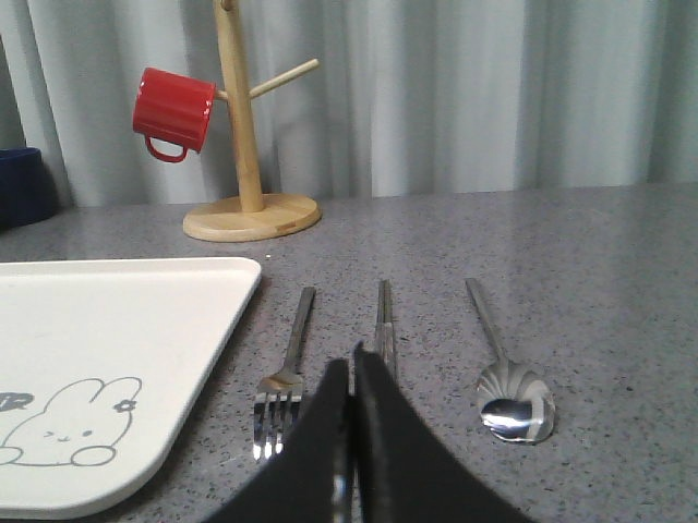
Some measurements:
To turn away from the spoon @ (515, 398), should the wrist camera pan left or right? left
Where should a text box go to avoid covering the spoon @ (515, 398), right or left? left
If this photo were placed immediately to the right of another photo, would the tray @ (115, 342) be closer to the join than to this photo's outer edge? yes
